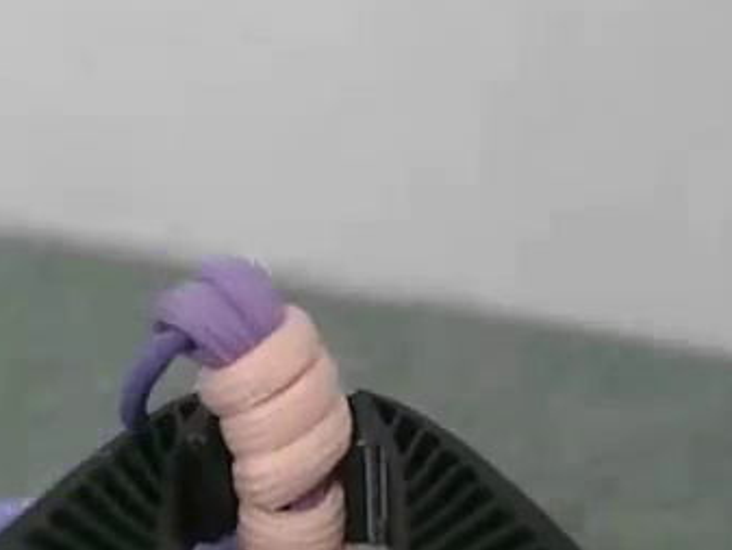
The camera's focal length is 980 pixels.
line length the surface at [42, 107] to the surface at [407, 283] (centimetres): 20.5
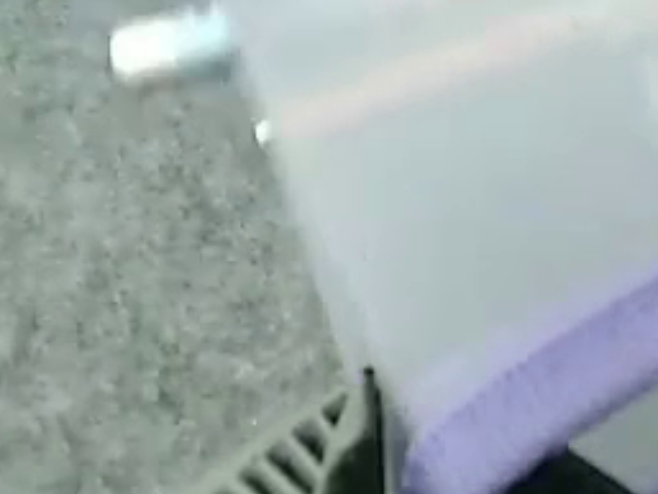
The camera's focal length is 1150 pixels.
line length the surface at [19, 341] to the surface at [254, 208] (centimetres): 5.6
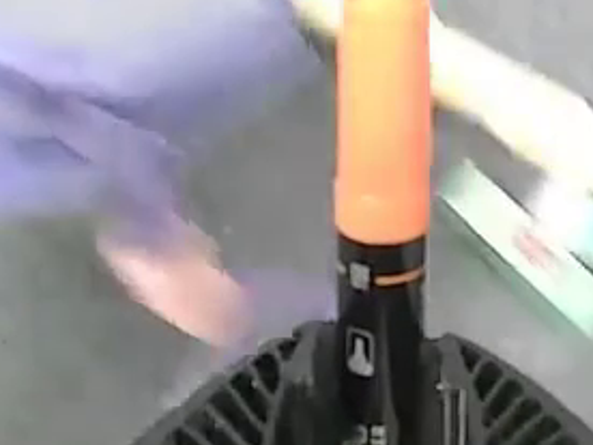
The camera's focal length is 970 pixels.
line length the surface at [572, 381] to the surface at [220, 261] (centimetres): 11.7
